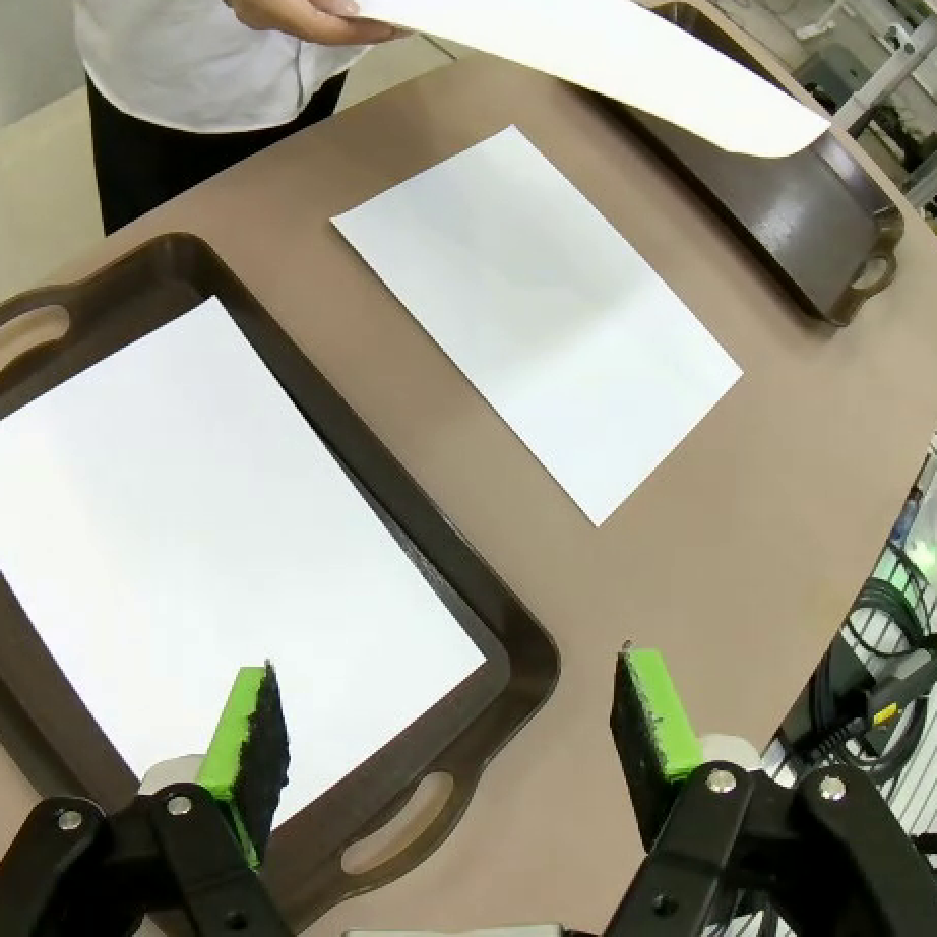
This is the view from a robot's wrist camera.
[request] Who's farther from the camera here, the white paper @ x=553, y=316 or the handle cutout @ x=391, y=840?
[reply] The white paper.
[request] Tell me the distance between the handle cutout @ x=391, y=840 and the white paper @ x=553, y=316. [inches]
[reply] Approx. 15.2in.
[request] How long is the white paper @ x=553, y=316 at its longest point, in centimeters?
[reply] Approx. 29.3cm.
